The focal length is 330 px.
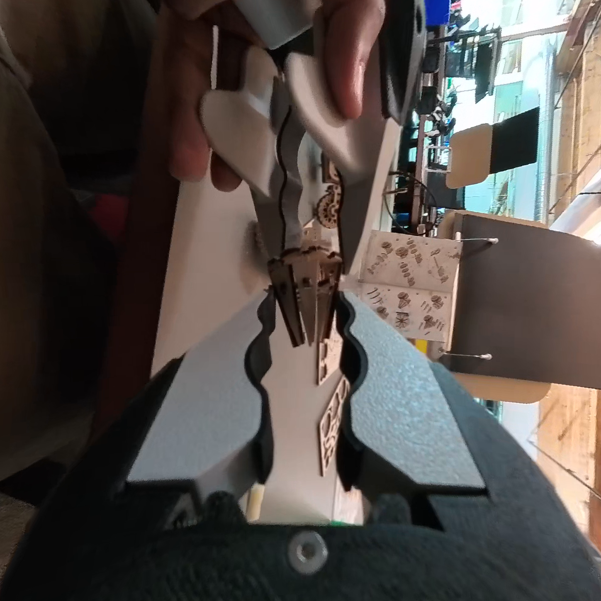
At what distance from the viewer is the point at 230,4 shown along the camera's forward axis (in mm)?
142

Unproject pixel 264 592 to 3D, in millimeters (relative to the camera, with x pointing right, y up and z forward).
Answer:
(-5, -40, 43)

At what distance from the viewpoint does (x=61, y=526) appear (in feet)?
0.181

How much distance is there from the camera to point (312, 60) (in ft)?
0.379

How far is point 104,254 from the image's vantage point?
0.245 m

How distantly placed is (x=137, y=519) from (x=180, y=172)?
0.125 m

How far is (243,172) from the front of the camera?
149 mm

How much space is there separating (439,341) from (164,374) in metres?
0.552

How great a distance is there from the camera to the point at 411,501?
2.38 inches

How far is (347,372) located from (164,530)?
0.069 m

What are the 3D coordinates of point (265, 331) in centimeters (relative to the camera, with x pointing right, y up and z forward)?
(-1.2, -1.1, 11.5)

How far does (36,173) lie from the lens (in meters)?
0.186

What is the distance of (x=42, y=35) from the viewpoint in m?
0.205

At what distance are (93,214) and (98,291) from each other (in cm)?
12.4

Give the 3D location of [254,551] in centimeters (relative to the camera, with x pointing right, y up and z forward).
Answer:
(-0.7, -3.8, 4.8)

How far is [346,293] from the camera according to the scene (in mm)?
134
